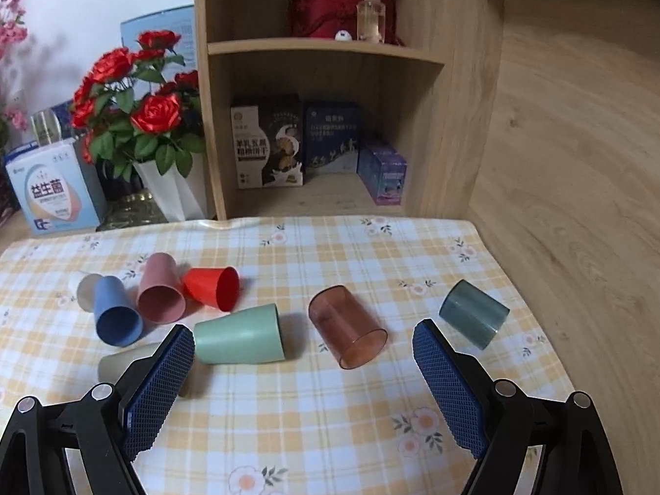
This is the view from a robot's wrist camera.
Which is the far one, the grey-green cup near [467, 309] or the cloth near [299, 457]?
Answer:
the grey-green cup
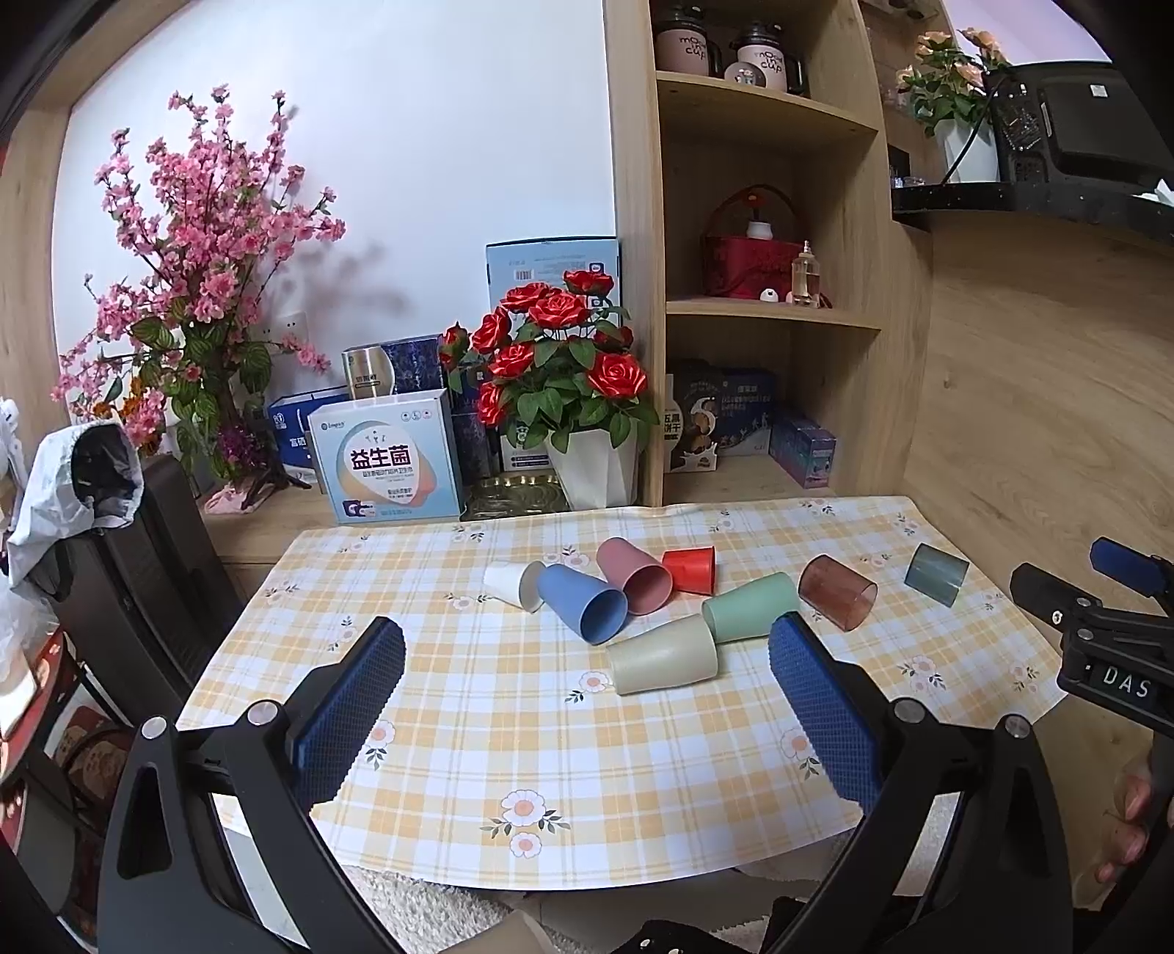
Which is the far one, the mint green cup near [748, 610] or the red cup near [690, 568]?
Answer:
the red cup
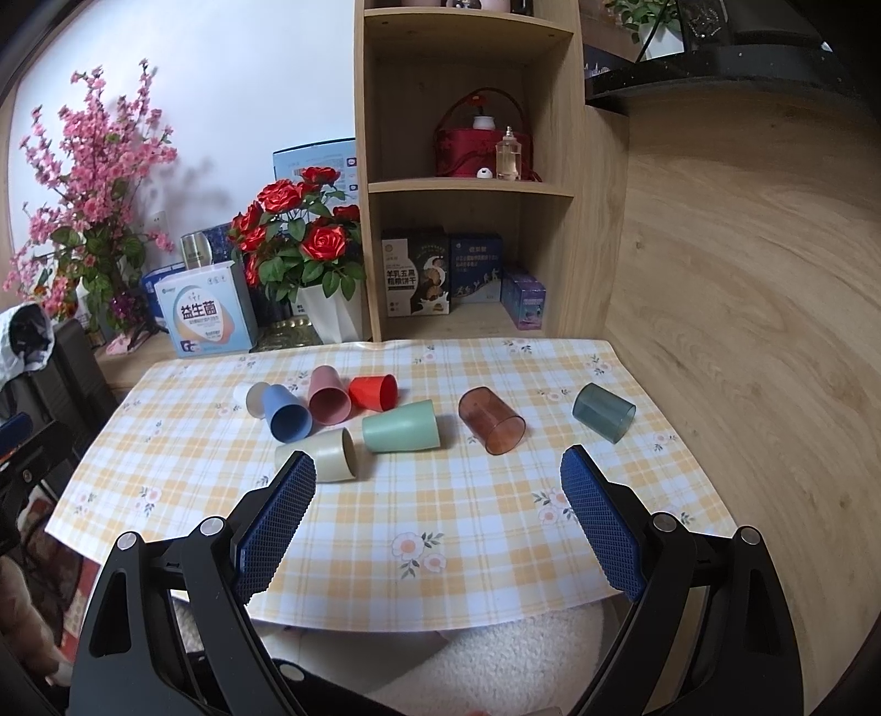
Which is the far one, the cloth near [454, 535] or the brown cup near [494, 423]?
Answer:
the brown cup
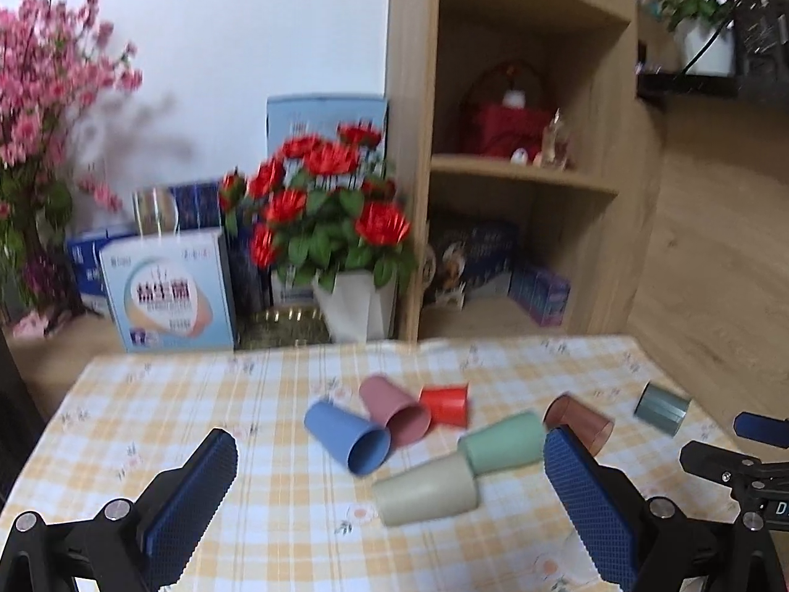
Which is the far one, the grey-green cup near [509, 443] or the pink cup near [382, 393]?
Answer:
the pink cup
